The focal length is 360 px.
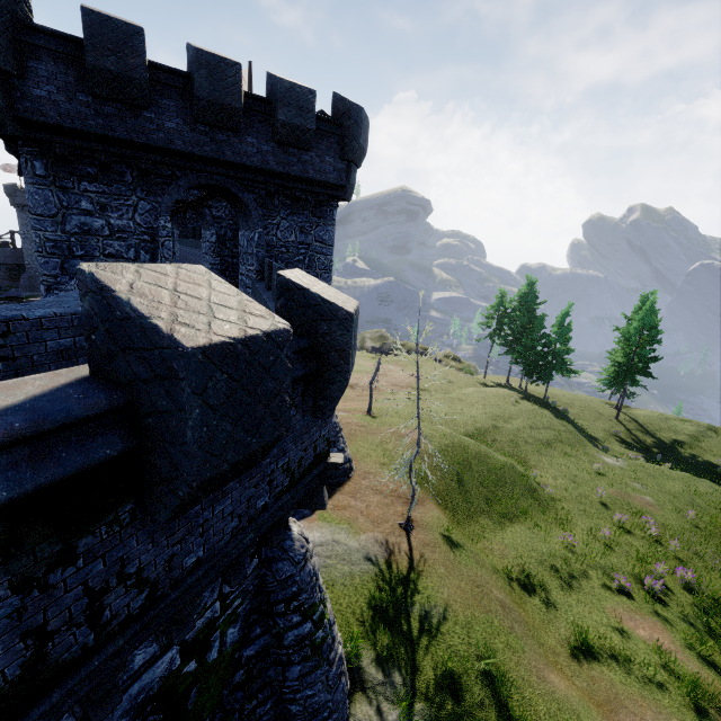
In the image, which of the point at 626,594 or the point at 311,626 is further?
the point at 626,594

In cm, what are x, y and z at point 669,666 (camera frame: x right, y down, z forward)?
(942, 931, 1098)

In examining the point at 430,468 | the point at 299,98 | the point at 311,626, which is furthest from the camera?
the point at 430,468

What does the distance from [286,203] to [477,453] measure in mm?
16998

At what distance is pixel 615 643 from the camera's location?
11961 mm

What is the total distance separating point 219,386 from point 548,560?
17699 millimetres

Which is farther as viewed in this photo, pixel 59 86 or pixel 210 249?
pixel 210 249

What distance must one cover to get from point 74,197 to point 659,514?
100 feet

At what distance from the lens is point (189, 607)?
4.64 meters

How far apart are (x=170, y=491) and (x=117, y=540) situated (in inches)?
30.0

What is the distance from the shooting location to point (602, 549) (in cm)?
1698

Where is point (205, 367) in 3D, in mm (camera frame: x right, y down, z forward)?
(-1268, 60, 2951)

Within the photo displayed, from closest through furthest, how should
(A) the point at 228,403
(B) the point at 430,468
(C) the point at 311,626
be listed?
(A) the point at 228,403 < (C) the point at 311,626 < (B) the point at 430,468

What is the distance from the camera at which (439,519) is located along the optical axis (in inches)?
619

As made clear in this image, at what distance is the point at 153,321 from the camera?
291 cm

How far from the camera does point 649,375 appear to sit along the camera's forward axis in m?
35.8

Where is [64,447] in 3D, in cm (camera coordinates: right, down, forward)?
(-232, 68, 283)

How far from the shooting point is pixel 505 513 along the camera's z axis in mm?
18422

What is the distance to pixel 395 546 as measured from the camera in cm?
1338

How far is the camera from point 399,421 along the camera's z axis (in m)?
23.7

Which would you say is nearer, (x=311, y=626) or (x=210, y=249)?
(x=311, y=626)

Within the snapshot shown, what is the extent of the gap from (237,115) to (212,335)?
37.5 feet

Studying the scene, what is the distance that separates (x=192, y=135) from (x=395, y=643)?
1625 cm
